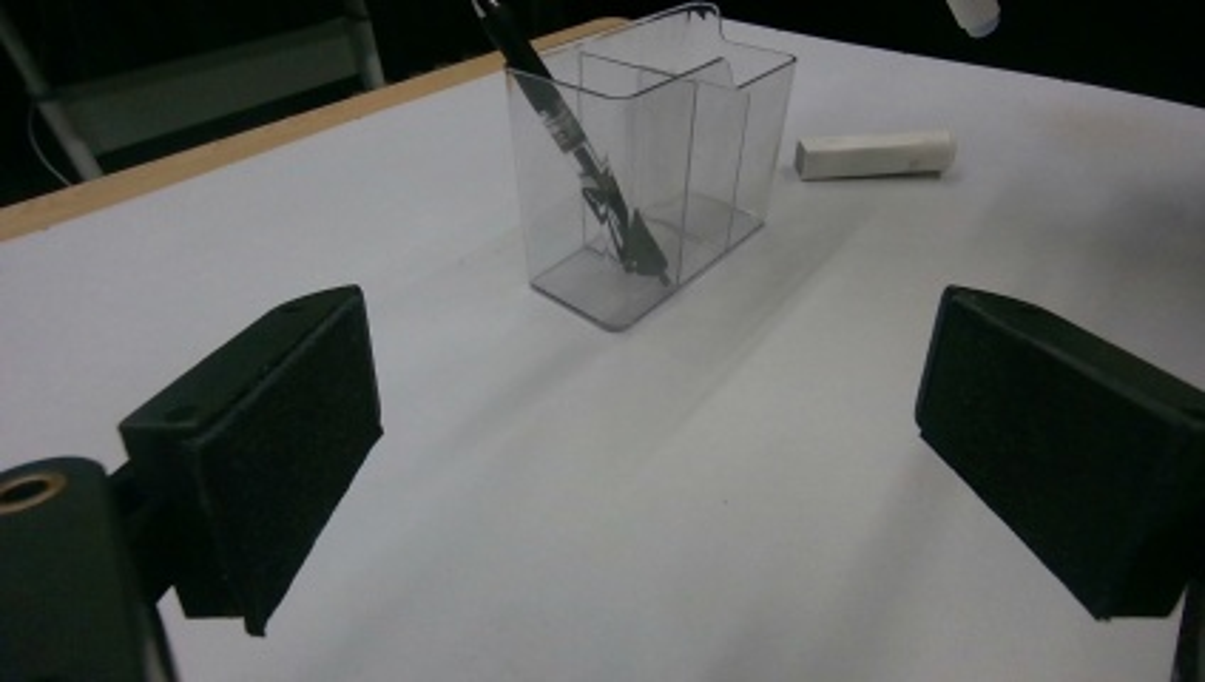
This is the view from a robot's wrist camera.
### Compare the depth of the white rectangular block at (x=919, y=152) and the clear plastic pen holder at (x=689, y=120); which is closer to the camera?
the clear plastic pen holder

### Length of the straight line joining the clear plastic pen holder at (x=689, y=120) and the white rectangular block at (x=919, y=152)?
0.20 m

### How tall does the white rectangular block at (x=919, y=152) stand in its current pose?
0.02 m

